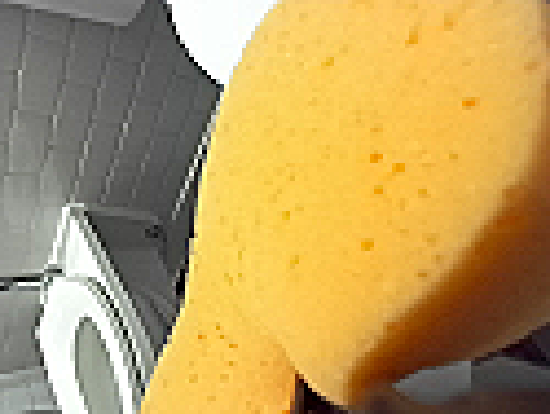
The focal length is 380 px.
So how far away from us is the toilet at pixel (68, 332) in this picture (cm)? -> It's about 87.9 cm away.
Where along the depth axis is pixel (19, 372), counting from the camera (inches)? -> Pixel (19, 372) sits about 47.6 in away.
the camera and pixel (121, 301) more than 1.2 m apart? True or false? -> false
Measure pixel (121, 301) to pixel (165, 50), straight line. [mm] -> Approximately 573 mm.
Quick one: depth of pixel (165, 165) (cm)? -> I'd estimate 107.4 cm.
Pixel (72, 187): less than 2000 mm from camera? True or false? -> true
